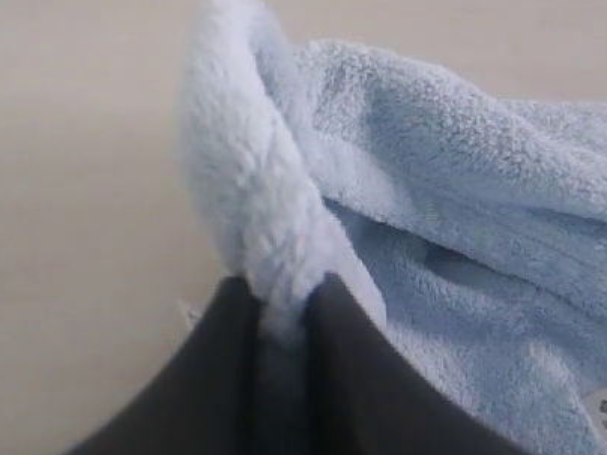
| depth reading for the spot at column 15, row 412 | 250 millimeters |
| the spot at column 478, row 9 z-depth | 404 millimeters |
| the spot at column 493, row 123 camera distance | 265 millimeters |
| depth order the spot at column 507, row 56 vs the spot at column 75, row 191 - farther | the spot at column 507, row 56 |
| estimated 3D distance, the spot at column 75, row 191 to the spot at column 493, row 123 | 164 millimeters |
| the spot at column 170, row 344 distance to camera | 271 millimeters |
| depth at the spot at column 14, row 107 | 310 millimeters |
